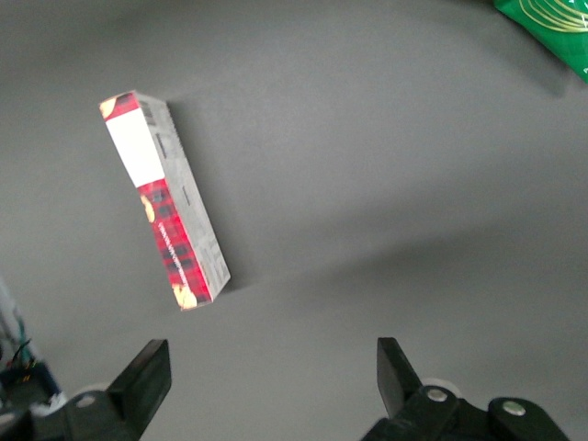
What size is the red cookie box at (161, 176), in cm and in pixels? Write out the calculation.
True size ≈ 23.3 cm
Edges: (127, 92), (211, 301)
Size in the image = √((211 − 127)² + (301 − 92)²) = 225 px
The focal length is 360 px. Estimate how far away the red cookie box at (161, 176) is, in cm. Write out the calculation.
Distance from the camera = focal length × true size / size in the image = 360 × 23.3 / 225 = 37.3 cm
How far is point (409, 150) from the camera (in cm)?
41.7
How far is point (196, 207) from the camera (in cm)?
43.0
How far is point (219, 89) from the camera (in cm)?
42.3
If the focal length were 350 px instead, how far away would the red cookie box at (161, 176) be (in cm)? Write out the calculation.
Distance from the camera = focal length × true size / size in the image = 350 × 23.3 / 225 = 36.2 cm
